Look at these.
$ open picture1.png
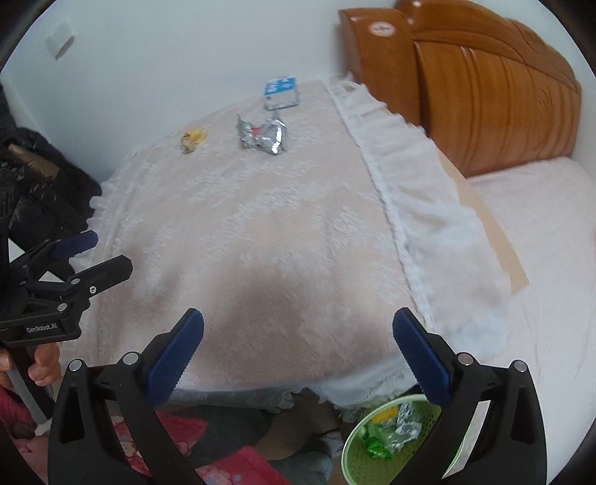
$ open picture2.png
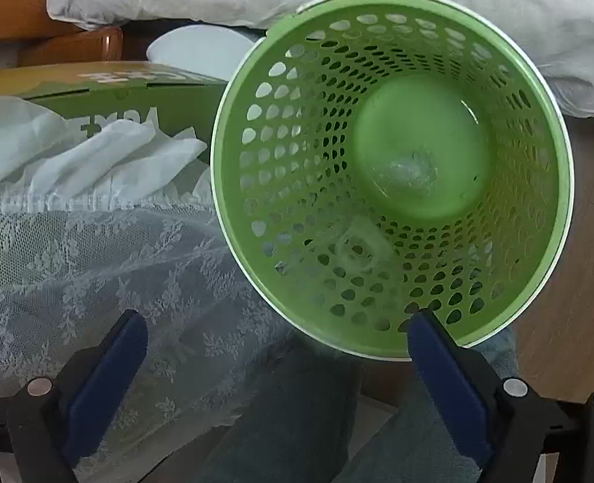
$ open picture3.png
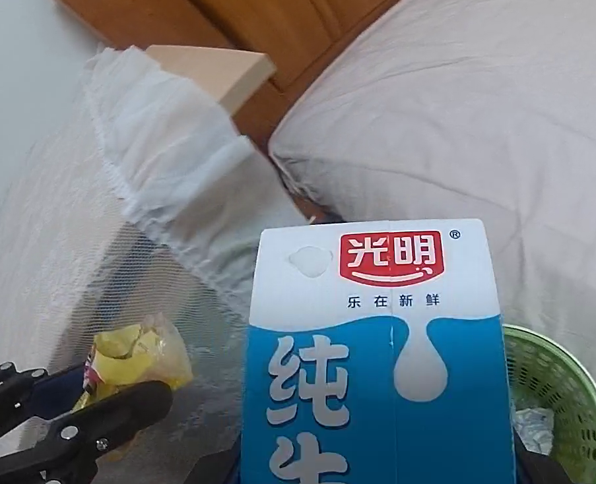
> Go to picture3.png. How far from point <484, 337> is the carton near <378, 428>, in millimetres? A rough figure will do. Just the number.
32
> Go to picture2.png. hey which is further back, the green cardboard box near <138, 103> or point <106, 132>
green cardboard box near <138, 103>
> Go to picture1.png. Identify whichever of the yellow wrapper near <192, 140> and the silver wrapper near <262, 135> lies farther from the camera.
yellow wrapper
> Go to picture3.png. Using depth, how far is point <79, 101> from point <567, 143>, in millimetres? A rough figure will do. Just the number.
686
